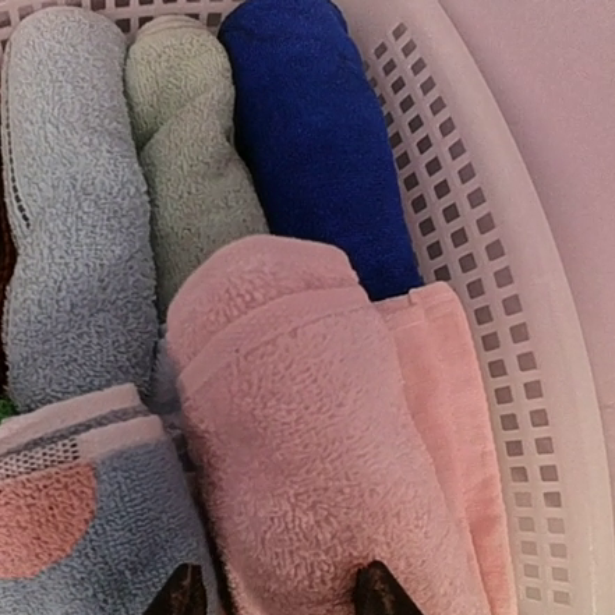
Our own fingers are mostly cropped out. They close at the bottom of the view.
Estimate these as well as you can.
Question: how far from the pink towel at (321, 487) are the gripper tips right now
(in inches)
Answer: Approx. 0.9 inches.

Question: how much left or right till im lined up with the basket at (477, 222)
(in inches)
Answer: Right 2.9 inches.

Question: How much left-right adjustment before the fingers are lined up with the dark blue towel at (313, 140) (inches)?
Answer: Right 0.5 inches.

Question: The basket at (477, 222): does the gripper go up or down in its camera picture to point straight at it?
Answer: Up.

Question: Given the gripper's current pointing direction, how far ahead of the fingertips is the dark blue towel at (313, 140) (inches)?
Answer: Approx. 4.6 inches.

Question: In this camera frame, is the dark blue towel at (313, 140) above or below where the gripper is pointing, i.e. should it move up or down?
Answer: Up.

